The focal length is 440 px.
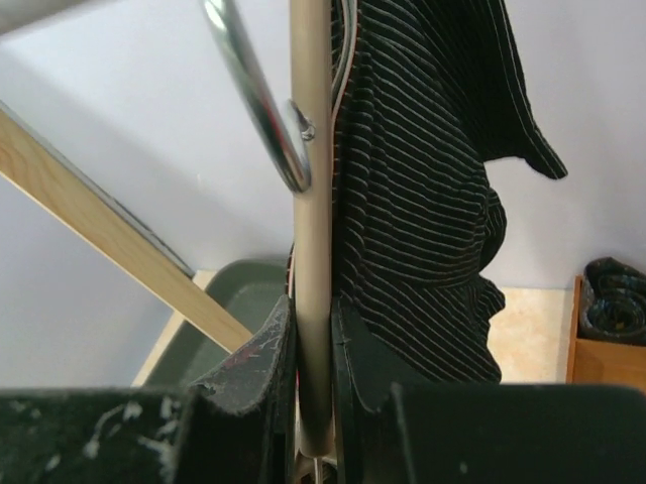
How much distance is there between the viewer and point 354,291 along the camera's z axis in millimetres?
150

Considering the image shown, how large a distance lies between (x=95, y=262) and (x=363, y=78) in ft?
2.655

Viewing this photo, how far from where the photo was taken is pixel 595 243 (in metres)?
0.490

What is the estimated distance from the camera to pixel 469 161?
0.576 ft

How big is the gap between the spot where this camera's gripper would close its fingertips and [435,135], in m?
0.077

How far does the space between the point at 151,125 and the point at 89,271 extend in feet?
1.147

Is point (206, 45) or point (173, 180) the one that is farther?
point (173, 180)

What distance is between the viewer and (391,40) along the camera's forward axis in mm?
152

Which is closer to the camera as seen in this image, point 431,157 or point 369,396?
point 369,396

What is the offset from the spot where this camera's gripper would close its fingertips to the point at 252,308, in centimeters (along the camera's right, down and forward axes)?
(-12.8, 10.0, 65.5)

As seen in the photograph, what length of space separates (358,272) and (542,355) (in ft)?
1.571

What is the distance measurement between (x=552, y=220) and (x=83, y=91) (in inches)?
24.77

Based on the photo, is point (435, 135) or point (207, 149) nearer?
point (435, 135)

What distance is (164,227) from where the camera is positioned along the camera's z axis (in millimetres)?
862

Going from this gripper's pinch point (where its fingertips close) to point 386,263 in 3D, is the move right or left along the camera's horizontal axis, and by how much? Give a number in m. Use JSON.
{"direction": "right", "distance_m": 0.024}

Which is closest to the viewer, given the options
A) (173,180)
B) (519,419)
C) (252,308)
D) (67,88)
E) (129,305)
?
(519,419)

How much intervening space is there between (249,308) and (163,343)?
0.670 ft

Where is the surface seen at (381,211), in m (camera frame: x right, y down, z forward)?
(0.021, -0.011, 0.155)

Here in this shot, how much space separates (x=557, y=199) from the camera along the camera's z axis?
0.463 meters

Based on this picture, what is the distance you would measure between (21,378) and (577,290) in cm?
84.3

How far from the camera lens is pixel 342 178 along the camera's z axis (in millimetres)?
147

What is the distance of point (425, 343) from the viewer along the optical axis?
0.173 metres

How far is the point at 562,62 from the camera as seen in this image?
0.352m

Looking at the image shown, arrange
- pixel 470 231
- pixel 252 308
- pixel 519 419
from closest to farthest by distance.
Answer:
pixel 519 419
pixel 470 231
pixel 252 308

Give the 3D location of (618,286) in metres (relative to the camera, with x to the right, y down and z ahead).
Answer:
(0.332, 0.051, 0.479)

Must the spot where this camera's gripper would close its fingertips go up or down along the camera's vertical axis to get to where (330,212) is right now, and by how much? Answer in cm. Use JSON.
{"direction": "up", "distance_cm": 3.0}

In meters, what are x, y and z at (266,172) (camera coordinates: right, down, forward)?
(-0.079, -0.098, 0.621)
